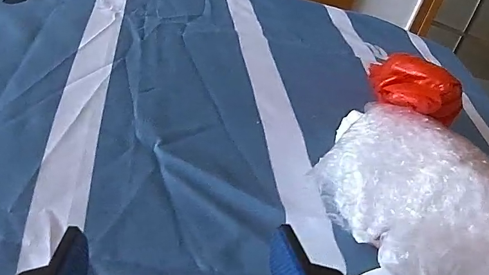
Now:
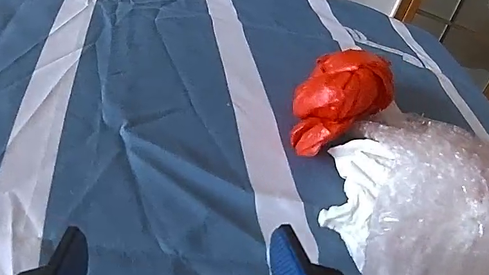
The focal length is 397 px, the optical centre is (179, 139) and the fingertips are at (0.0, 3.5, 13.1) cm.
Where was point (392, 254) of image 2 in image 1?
[411, 265]
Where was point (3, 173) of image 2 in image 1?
[39, 190]
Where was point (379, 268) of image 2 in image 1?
out of view
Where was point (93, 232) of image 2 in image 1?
[129, 248]
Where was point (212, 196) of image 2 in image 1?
[244, 213]
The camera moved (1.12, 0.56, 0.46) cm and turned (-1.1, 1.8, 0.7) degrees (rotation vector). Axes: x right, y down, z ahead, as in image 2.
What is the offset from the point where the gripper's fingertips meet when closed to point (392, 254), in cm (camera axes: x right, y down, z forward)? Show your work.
Same point in image 1: (411, 265)
Lens distortion: too large to triangulate
Estimated depth ≈ 15.7 cm
Right of the camera ≈ 9.7 cm
Down from the camera ≈ 5.3 cm
From the fingertips = (right, down, depth) - fingertips = (9.7, 5.3, 15.7) - (0.0, 3.5, 13.1) = (9.7, 1.8, 2.6) cm
Between the fingers? no
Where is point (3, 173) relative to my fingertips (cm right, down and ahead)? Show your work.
Same point in image 1: (39, 190)
Lens distortion: too large to triangulate
Estimated depth ≈ 18.3 cm
Right of the camera ≈ -8.8 cm
Down from the camera ≈ 1.7 cm
From the fingertips = (right, down, depth) - fingertips = (-8.8, 1.7, 18.3) - (0.0, 3.5, 13.1) = (-8.8, -1.8, 5.2) cm
Between the fingers? no
